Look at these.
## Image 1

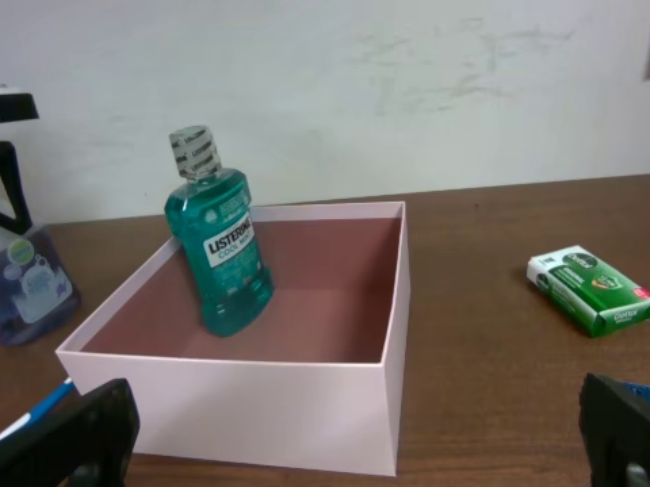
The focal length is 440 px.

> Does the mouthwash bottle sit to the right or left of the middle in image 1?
left
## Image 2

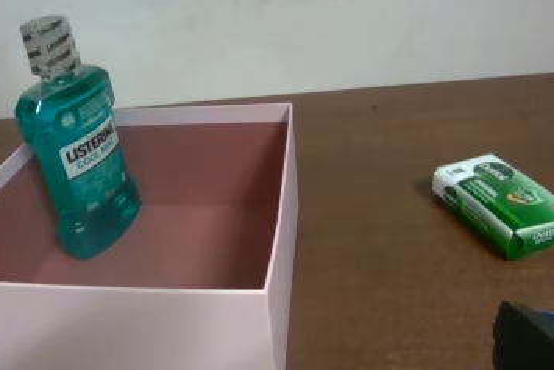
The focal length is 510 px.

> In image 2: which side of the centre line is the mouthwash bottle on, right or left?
left
